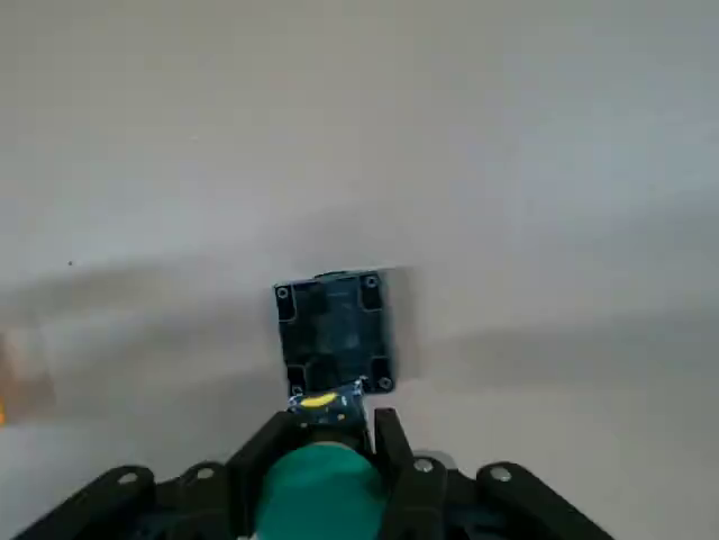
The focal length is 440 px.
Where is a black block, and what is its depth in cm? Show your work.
Position in the image: (334, 327)
Edges: (281, 340), (390, 328)
Apparent size = √((390 - 281)² + (340 - 328)²) = 110 px
Physical size ≈ 7.0 cm
Depth = focal length × physical size / apparent size = 440 × 7.0 / 110 = 28.0 cm
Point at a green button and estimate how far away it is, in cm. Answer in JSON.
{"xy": [325, 485], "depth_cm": 11.6}
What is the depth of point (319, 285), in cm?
27.3
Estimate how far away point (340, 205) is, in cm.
30.3
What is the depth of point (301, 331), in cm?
27.7
